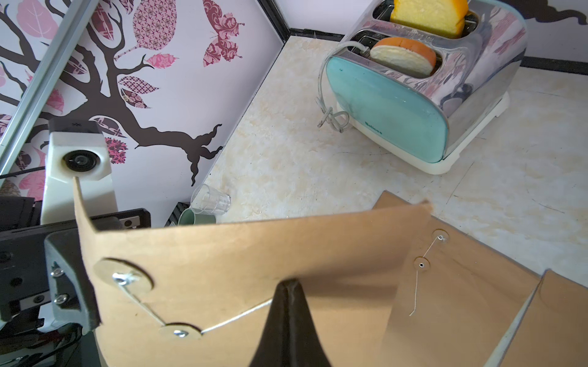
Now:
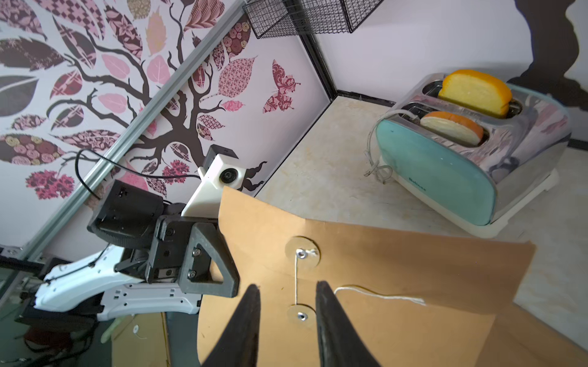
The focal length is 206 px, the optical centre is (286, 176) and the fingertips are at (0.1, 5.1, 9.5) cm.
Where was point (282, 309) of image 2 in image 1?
[154, 331]
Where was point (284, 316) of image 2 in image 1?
[162, 337]
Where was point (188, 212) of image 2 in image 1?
[47, 219]
